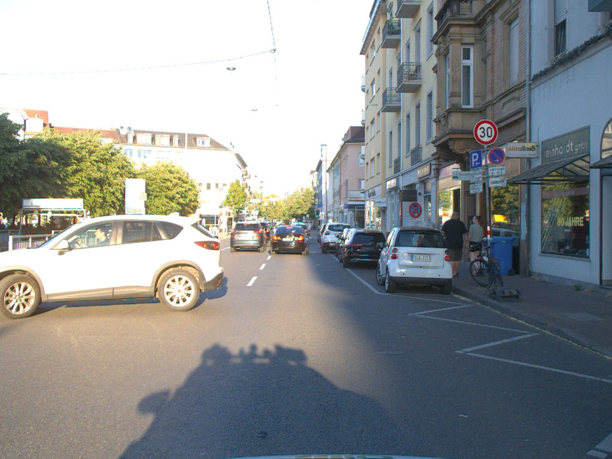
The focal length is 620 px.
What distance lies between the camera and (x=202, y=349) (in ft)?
25.5

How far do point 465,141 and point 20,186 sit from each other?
28.9m

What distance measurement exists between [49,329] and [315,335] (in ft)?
13.5

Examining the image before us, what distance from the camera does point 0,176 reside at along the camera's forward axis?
36.5 metres

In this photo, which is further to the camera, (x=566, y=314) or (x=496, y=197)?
(x=496, y=197)

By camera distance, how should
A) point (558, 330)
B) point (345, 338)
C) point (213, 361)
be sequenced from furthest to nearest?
1. point (558, 330)
2. point (345, 338)
3. point (213, 361)

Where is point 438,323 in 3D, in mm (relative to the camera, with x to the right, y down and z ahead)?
(2233, 1496, 10374)

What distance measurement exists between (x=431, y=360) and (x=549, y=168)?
9040 mm

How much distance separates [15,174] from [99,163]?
433 inches

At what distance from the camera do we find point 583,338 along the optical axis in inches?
345

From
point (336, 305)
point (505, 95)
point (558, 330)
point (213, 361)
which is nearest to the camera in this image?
point (213, 361)

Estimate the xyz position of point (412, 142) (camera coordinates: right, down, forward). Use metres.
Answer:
(6.01, -4.70, 34.91)

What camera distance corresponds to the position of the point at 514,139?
18358 mm

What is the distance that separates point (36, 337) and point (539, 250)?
42.2 feet

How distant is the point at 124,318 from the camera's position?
10560 millimetres

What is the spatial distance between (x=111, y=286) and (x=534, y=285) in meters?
9.97

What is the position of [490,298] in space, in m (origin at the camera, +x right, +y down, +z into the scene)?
(3.92, 1.39, 13.09)

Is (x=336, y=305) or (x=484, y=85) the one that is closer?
(x=336, y=305)

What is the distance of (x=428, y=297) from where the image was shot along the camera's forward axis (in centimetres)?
1417

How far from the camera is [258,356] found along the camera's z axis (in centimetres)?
747

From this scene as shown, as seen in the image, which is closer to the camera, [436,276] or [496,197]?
[436,276]

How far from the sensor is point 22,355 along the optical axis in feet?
24.5

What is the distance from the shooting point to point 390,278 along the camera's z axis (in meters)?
14.9
